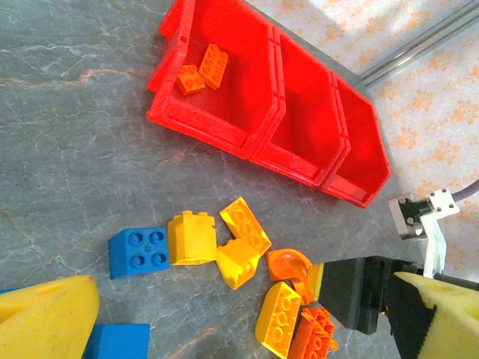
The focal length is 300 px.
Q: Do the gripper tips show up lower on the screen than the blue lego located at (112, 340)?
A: no
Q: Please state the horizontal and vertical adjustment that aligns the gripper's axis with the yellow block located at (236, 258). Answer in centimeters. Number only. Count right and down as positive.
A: -0.2, 11.5
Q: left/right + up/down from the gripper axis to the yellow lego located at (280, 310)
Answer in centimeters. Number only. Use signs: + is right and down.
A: 4.2, 17.5
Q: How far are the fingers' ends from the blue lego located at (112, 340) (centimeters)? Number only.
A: 13.9
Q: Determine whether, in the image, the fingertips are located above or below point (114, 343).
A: above
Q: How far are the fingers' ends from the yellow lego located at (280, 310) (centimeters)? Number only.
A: 22.9
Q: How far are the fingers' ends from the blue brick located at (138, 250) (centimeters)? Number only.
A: 13.7
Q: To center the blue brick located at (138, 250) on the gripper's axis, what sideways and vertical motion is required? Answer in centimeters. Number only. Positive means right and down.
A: -7.2, 6.4
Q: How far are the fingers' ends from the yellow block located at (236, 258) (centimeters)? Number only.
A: 18.7
